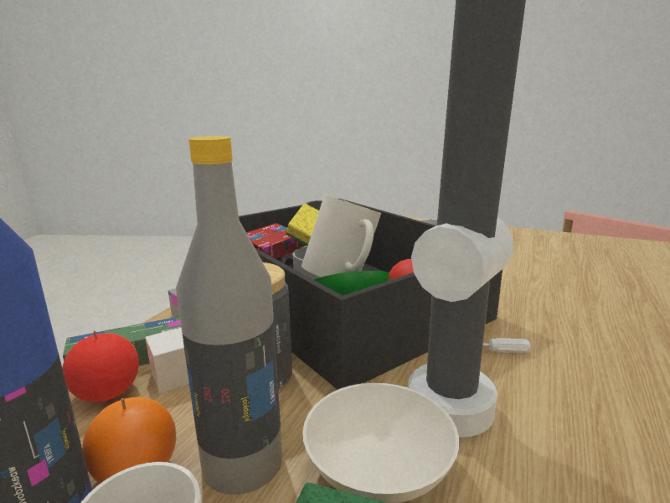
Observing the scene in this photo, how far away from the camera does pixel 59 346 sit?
2.434 meters

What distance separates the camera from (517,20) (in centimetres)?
34.9

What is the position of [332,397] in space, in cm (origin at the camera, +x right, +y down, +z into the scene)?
(-0.2, 14.8, 45.8)

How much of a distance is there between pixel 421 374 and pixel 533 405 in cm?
12.9

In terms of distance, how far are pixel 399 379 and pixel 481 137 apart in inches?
12.21

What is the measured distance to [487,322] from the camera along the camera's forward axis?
2.234 feet

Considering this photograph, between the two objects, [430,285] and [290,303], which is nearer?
[430,285]

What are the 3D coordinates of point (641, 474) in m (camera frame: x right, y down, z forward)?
(0.279, 0.203, 0.411)

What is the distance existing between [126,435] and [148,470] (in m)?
0.062

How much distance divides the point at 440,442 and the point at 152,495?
0.819 feet

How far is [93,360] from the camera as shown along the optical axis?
1.600 feet

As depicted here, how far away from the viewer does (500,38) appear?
0.348 m

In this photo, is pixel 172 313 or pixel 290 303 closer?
pixel 290 303

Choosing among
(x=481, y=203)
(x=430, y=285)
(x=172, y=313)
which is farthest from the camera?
(x=172, y=313)

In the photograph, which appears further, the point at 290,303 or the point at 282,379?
the point at 290,303

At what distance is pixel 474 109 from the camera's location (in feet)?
1.209

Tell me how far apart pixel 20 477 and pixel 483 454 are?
14.99 inches

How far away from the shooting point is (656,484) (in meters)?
0.402

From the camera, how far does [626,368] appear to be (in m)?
0.568

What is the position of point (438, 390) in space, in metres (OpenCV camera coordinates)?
(0.107, 0.143, 0.467)

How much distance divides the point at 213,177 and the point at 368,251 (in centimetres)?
28.8

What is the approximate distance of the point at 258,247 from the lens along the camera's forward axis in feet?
2.406

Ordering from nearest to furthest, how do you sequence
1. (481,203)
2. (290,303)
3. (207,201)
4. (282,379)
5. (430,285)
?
(207,201) < (481,203) < (430,285) < (282,379) < (290,303)
